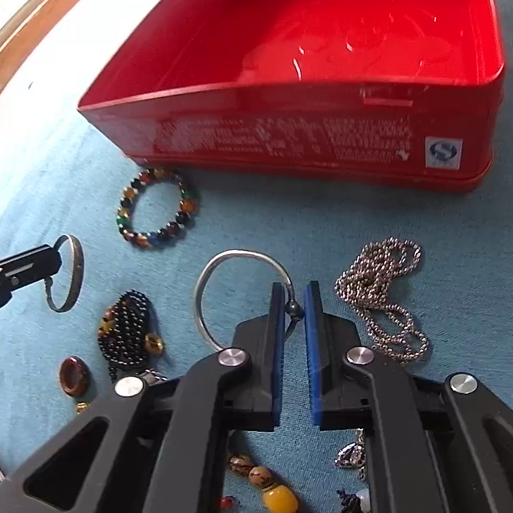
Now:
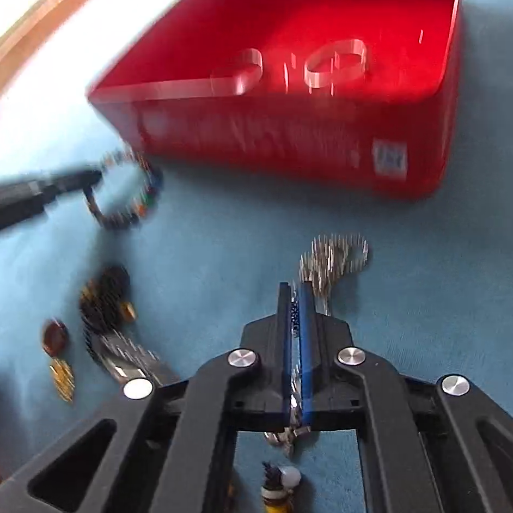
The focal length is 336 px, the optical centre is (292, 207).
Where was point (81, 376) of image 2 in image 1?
hidden
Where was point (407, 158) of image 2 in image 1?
[461, 149]
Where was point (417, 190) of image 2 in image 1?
[468, 182]
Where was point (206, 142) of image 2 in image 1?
[225, 147]
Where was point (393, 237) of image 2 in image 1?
[447, 235]
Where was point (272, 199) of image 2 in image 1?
[307, 204]
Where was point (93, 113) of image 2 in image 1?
[89, 127]
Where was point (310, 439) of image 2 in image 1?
hidden
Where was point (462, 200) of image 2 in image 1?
[509, 188]
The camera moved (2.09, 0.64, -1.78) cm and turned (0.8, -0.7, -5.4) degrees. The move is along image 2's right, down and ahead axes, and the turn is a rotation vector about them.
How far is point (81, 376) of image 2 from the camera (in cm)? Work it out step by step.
Match in image 1: hidden, so can't triangulate
Depth ≈ 16.7 cm
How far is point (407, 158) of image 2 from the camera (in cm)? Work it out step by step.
Match in image 1: (461, 149)
Lens distortion: too large to triangulate
Depth ≈ 13.3 cm
